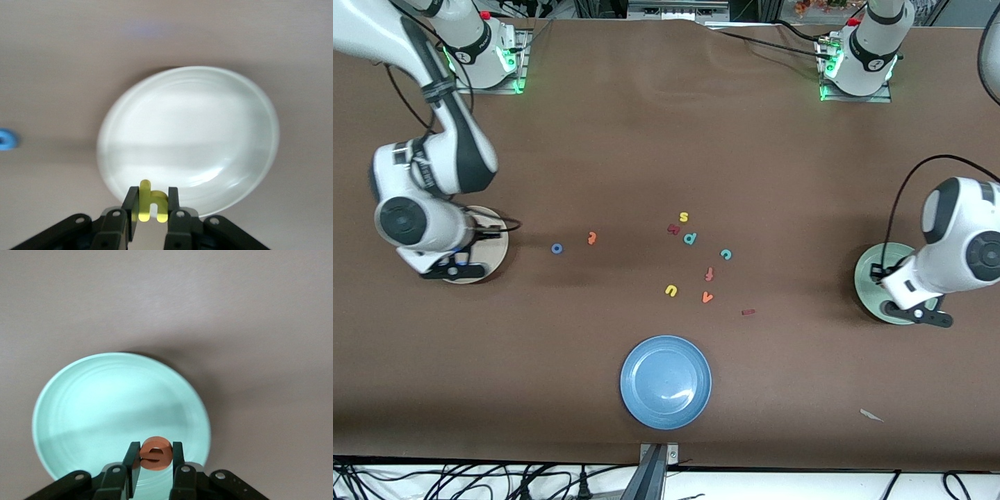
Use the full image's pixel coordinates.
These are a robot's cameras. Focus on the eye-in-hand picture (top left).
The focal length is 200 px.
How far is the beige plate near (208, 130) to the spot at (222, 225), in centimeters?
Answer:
14.5 centimeters
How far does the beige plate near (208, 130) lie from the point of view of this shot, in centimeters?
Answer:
24.1 centimeters
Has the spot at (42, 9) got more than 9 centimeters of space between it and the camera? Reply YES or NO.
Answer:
YES
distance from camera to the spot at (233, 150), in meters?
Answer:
0.256 meters
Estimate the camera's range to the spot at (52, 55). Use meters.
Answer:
0.194 meters
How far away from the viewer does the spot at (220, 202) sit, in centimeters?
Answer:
27.3 centimeters
